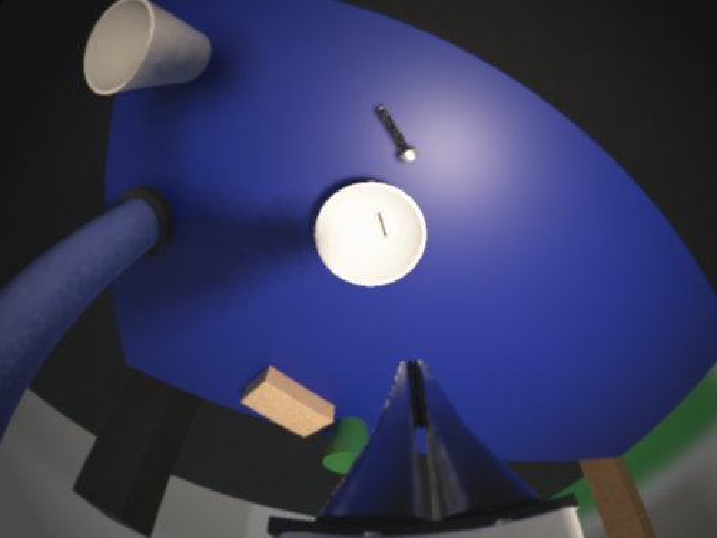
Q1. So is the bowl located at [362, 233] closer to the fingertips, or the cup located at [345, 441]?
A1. bowl

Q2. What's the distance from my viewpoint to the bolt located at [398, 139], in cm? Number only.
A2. 25.1

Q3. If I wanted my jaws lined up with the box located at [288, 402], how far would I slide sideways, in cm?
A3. left by 15.3

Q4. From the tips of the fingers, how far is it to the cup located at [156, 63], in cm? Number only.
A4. 27.7

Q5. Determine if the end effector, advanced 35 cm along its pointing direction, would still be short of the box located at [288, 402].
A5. No

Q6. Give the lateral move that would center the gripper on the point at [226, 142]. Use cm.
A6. left by 16.9

